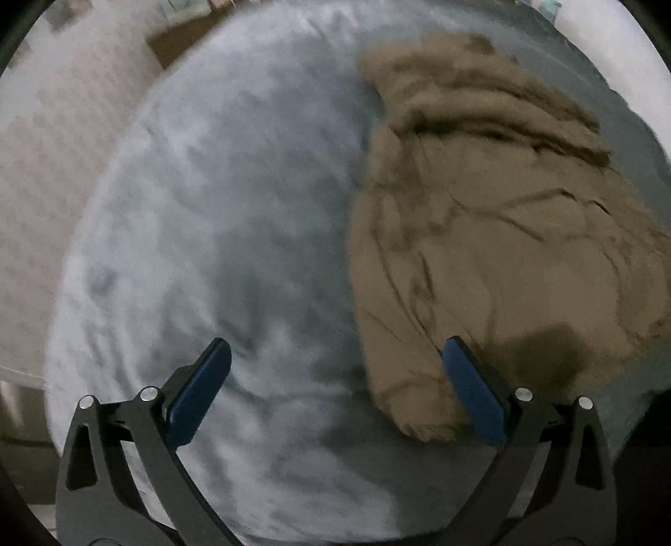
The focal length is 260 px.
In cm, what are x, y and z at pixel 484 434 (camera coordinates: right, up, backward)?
(5.3, -5.7, -6.6)

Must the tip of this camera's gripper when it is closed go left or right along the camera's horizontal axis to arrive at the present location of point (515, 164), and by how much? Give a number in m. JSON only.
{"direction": "right", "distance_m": 0.175}

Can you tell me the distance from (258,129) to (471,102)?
29.1 centimetres

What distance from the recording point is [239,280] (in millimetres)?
241

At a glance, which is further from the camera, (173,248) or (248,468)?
(173,248)

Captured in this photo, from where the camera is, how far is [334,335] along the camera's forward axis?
22.0 cm

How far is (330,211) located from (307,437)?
22.2 centimetres

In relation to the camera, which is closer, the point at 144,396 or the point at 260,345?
the point at 144,396

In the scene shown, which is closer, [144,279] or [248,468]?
[248,468]

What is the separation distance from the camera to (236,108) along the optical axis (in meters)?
0.356

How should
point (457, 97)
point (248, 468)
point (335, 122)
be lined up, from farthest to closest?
point (335, 122)
point (457, 97)
point (248, 468)

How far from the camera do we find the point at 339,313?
0.226 m

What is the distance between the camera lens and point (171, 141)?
14.15 inches

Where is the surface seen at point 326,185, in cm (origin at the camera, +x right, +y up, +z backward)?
(-0.9, 9.5, -27.8)

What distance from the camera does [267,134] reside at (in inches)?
12.62

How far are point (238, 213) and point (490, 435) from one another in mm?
287

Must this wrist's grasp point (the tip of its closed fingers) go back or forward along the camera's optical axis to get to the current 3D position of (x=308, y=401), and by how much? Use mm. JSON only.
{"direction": "forward", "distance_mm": 73}

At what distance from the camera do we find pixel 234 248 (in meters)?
0.253

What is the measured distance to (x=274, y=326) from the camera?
226mm

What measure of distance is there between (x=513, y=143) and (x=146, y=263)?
0.442 metres

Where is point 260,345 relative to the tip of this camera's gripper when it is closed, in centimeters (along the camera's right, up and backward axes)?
(-6.7, -3.2, -9.0)

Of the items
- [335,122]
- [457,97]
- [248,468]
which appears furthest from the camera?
[335,122]

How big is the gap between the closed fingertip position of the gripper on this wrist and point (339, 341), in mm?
92

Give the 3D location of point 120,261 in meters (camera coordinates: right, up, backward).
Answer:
(-0.293, 0.013, -0.264)

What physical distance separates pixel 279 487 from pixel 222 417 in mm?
88

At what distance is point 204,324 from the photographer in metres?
0.229

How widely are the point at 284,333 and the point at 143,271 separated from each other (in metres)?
0.202
